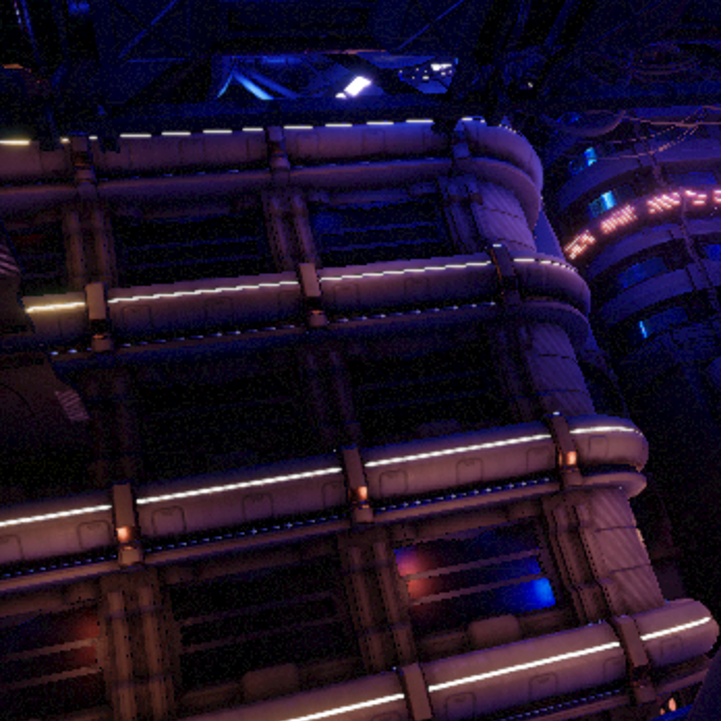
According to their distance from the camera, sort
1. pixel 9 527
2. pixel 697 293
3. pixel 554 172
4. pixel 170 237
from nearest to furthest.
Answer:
pixel 9 527
pixel 170 237
pixel 697 293
pixel 554 172

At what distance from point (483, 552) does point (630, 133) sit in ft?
104

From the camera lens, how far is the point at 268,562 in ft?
45.7

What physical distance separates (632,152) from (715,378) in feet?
56.7

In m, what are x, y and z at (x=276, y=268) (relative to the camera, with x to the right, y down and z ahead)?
(-2.17, -2.20, 16.98)

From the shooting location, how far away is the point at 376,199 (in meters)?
19.0

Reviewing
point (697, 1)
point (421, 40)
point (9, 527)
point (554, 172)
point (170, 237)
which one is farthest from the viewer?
point (554, 172)

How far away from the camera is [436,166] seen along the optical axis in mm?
19024

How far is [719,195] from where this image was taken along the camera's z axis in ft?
122

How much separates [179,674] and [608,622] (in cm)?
909

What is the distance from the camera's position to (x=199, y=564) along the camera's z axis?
13.6 m

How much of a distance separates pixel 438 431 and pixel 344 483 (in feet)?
10.2

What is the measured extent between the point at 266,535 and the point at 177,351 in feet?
15.5

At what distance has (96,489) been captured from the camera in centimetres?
1303

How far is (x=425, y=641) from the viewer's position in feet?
45.2

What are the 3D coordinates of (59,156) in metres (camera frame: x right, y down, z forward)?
(-7.32, -4.81, 16.29)

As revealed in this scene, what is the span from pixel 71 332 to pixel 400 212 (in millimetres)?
9505

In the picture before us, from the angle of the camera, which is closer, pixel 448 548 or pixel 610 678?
pixel 610 678

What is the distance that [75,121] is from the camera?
22.8ft

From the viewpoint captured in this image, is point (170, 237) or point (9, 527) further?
point (170, 237)

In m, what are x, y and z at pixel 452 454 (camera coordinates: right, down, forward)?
(2.00, 2.18, 14.76)

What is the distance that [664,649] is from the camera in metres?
13.8
